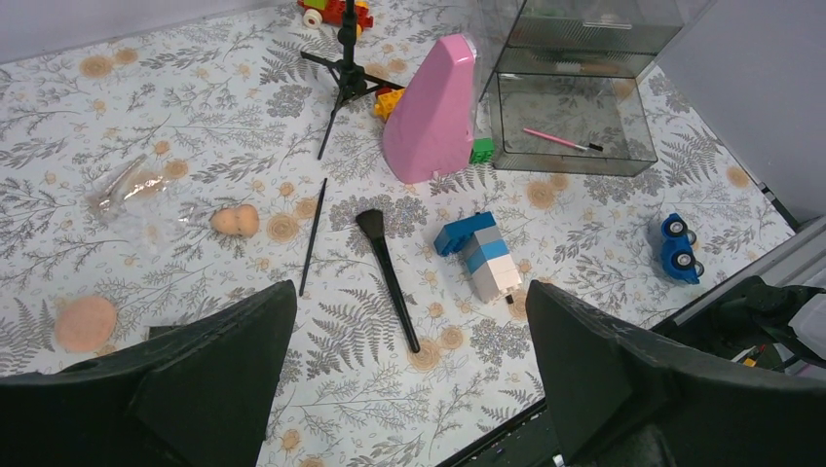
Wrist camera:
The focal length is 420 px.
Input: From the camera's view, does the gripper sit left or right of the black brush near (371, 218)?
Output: right
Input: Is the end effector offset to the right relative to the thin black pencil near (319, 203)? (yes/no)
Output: Yes
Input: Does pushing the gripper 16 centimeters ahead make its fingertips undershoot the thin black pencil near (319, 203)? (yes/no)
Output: Yes
